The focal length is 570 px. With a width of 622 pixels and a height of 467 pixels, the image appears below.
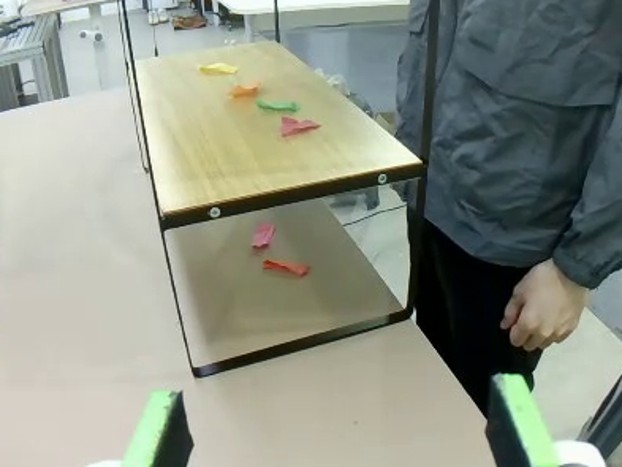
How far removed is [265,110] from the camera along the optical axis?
527 mm

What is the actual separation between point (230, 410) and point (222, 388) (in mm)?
25

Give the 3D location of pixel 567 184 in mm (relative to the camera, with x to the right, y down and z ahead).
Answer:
(271, -52, 561)

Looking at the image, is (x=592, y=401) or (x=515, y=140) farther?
(x=592, y=401)

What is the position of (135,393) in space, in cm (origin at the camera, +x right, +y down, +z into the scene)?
(-14.8, 13.4, 45.2)

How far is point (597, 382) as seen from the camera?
1551mm

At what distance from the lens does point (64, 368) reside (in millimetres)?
473

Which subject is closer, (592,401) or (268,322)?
(268,322)

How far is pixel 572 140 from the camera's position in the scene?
532 millimetres

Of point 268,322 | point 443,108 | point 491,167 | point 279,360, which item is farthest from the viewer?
point 443,108

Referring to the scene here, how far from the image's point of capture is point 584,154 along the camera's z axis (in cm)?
53.6

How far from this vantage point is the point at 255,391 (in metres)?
0.456

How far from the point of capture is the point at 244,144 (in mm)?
467

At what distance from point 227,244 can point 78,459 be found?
302mm

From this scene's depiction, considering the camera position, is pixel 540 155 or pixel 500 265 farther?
pixel 500 265

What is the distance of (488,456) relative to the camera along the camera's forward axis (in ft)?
1.283

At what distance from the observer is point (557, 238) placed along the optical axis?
60.9cm

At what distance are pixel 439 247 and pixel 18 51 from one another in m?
1.973

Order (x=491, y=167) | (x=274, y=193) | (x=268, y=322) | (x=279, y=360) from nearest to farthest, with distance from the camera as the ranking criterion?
(x=274, y=193) < (x=279, y=360) < (x=268, y=322) < (x=491, y=167)

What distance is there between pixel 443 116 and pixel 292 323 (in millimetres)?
307

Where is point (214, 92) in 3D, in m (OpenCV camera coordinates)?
(-0.100, -0.146, 0.573)

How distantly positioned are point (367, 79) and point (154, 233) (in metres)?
3.276

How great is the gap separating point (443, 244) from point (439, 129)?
16.9 cm
